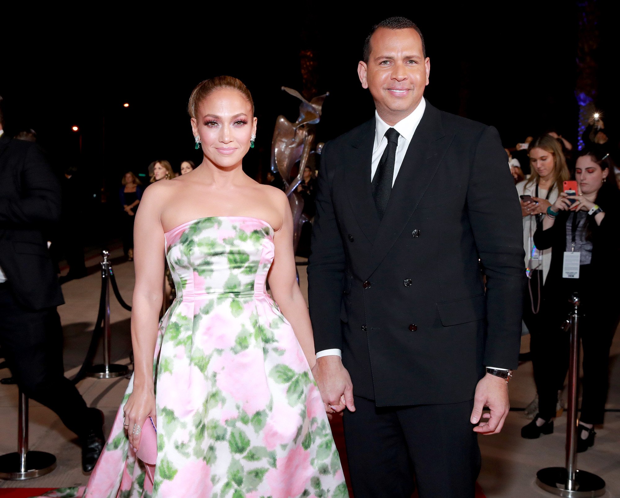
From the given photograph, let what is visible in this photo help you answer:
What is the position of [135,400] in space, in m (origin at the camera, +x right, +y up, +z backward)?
(-0.55, -0.48, -2.03)

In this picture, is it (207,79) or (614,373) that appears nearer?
(207,79)

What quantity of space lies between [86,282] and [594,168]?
799 centimetres

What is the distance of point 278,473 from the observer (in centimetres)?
211

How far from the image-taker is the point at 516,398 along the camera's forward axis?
4.99 m

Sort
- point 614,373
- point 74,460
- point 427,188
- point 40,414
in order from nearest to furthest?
point 427,188 < point 74,460 < point 40,414 < point 614,373

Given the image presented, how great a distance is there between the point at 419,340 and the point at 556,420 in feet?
10.2

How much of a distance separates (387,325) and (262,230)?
56cm

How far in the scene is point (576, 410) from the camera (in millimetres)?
3510

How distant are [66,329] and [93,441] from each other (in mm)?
3794

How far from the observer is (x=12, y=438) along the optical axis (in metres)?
4.20

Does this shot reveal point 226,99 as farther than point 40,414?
No

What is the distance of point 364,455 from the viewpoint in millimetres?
2092

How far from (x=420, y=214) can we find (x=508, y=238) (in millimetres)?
267

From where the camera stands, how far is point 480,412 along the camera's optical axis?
1.94 metres

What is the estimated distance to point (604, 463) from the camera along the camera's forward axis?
3.88m

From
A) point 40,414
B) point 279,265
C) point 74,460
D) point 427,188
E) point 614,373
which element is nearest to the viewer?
point 427,188

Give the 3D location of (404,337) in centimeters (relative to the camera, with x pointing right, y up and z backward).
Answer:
(29, -27, -200)

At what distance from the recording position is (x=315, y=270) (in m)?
2.21

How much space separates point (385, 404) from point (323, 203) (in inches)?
27.8

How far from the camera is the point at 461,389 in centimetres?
197

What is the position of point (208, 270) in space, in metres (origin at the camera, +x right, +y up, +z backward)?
(-0.34, -0.07, -2.16)

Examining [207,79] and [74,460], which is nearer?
[207,79]
